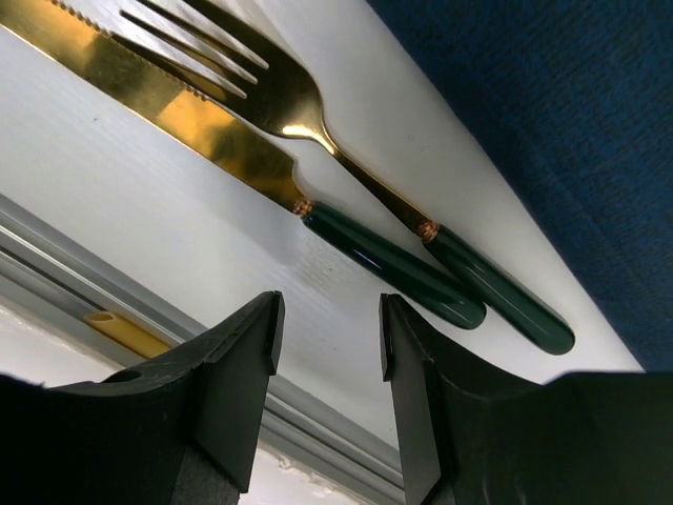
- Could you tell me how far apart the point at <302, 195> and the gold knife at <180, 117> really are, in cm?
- Approximately 4.5 centimetres.
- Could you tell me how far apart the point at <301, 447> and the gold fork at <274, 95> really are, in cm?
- Approximately 19.2 centimetres.
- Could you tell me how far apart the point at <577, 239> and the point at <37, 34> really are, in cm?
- Approximately 18.0 centimetres.
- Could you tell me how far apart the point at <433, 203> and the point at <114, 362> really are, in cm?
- Approximately 16.2 centimetres.
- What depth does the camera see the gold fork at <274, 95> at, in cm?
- Roughly 12.4 centimetres.
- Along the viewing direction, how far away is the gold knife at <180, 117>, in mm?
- It's roughly 128 millimetres from the lens.
